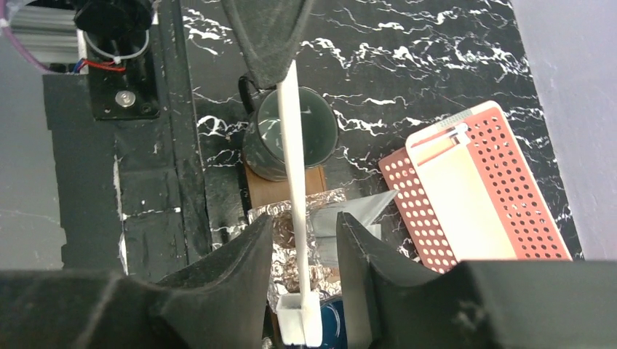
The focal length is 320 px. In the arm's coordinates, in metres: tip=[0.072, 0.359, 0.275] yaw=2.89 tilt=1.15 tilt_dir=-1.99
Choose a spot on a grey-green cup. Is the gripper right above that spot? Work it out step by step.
Grey-green cup: pixel (262, 147)
Going straight down, the gripper lands at: (292, 214)
Error right in the image ≈ 0.016 m (measured in the arm's xy plane; from this camera angle, the point appears left of the landing spot)
Error up in the image ≈ 0.084 m
Image right, in the arm's axes = (cos(yaw), sin(yaw)) = (cos(2.89), sin(2.89)) = (-0.969, 0.249)
Image up, in the arm's axes = (-sin(yaw), cos(yaw)) = (-0.249, -0.969)
Move = error right · image right + error up · image up = 0.016 · (-0.969, 0.249) + 0.084 · (-0.249, -0.969) = (-0.036, -0.077) m
New position = tip + move = (0.072, 0.359) + (-0.036, -0.077) = (0.036, 0.282) m
Length of the move = √((-0.036)² + (-0.077)²) = 0.085 m
Lined up (within 0.02 m)? 0.085 ≥ 0.02, so no
